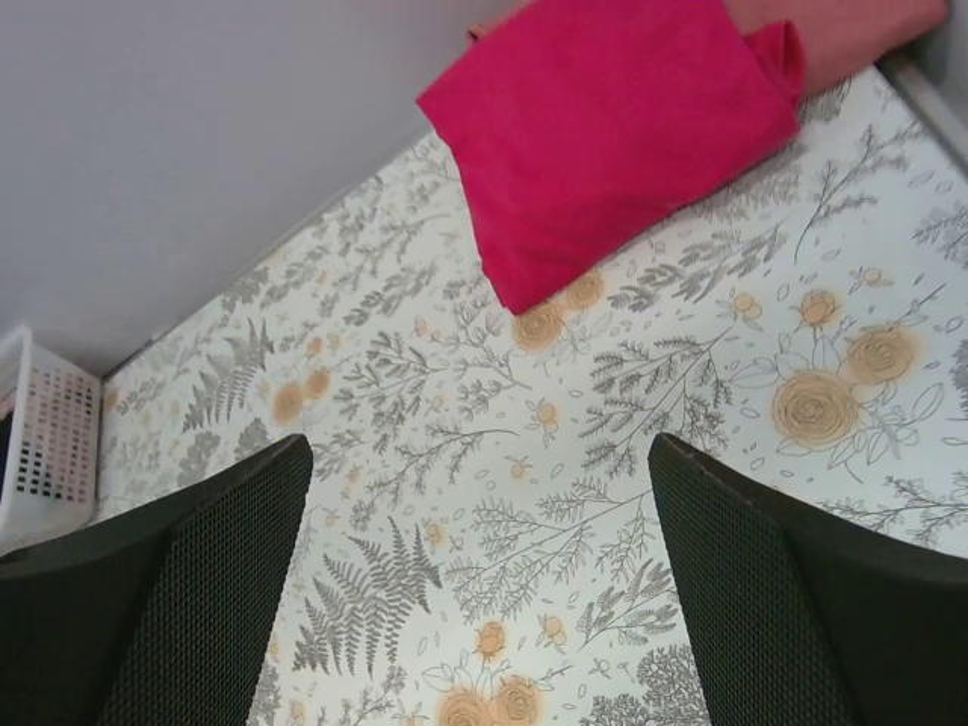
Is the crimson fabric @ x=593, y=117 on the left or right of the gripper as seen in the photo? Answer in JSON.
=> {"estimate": "right"}
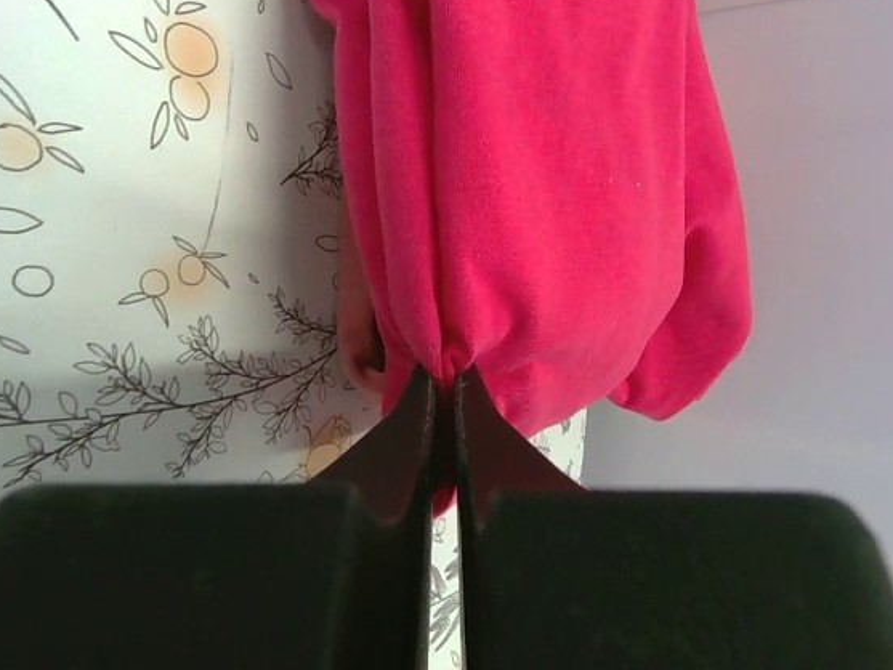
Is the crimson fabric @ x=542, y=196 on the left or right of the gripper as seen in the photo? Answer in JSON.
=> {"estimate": "right"}
